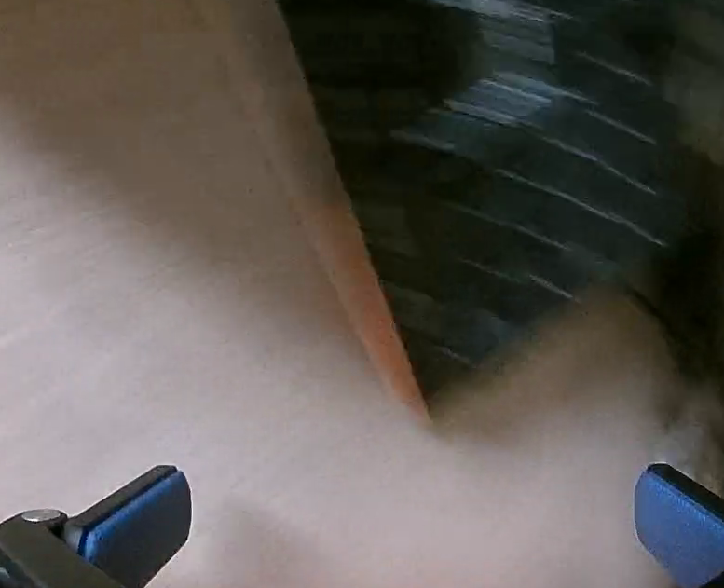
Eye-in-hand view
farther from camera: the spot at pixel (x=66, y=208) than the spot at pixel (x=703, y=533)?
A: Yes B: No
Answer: A
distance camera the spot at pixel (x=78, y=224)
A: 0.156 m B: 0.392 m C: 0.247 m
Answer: A
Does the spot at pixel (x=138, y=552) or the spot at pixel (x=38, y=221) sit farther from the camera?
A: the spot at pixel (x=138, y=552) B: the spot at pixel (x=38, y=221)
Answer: B
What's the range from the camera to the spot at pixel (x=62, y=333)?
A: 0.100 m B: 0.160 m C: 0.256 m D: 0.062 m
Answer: B
